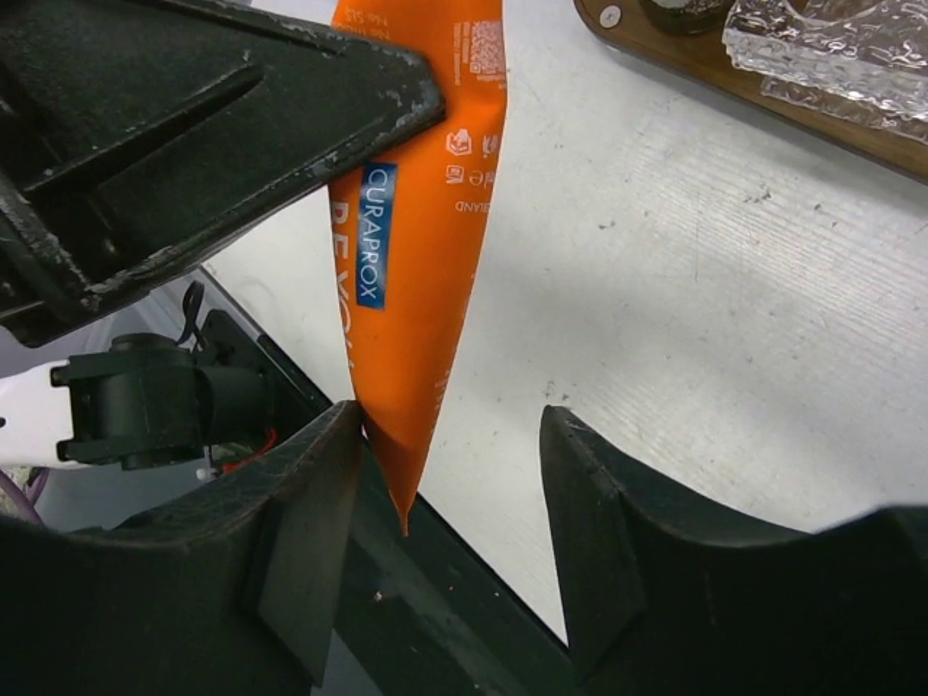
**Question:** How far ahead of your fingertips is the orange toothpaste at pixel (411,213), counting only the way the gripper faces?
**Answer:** 19 mm along the approach axis.

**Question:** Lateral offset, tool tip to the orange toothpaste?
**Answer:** 8 mm to the left, approximately.

